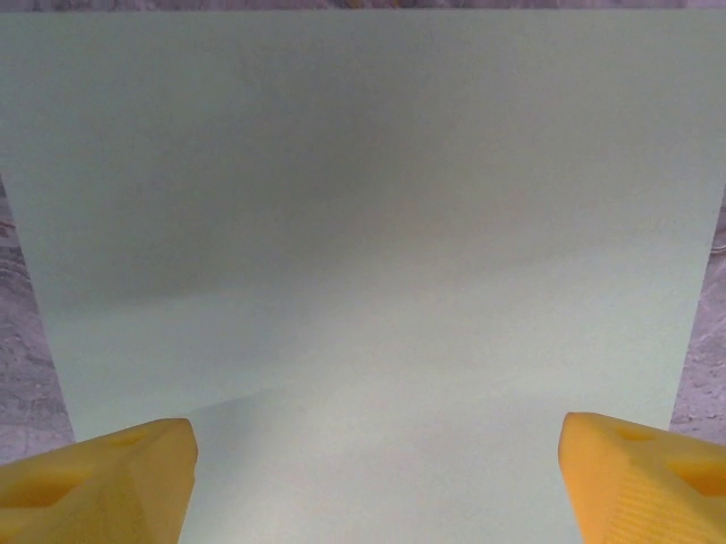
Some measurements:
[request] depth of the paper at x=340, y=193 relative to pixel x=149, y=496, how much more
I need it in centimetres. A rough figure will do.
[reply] 4 centimeters.
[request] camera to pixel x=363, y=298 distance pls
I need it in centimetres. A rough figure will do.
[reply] 13 centimeters.
